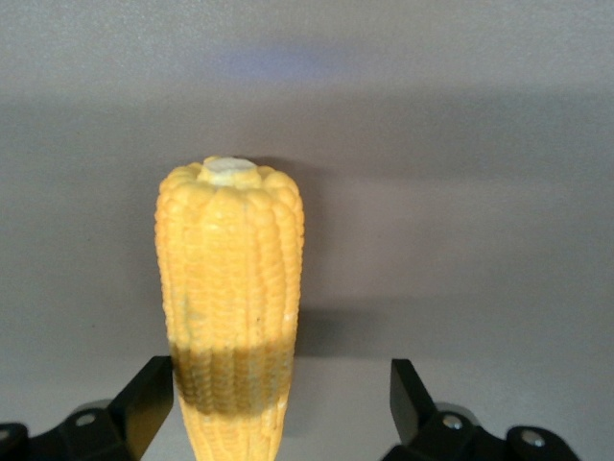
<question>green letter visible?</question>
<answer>No</answer>
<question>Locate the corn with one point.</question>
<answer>(231, 289)</answer>
